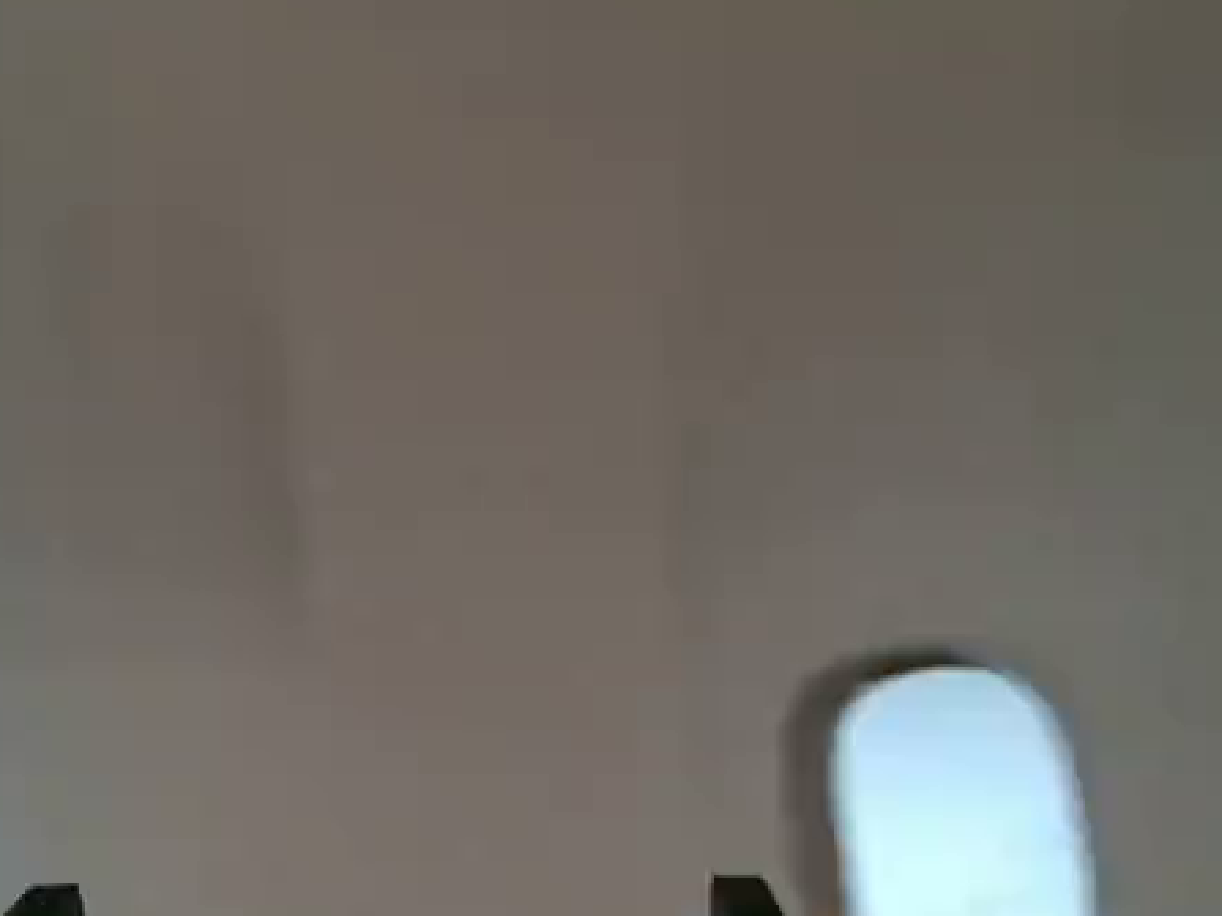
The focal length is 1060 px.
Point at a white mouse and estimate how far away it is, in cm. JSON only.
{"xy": [958, 799], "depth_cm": 26.6}
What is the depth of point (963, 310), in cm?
27.5
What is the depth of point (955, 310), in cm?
27.5
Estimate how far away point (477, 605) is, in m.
0.278
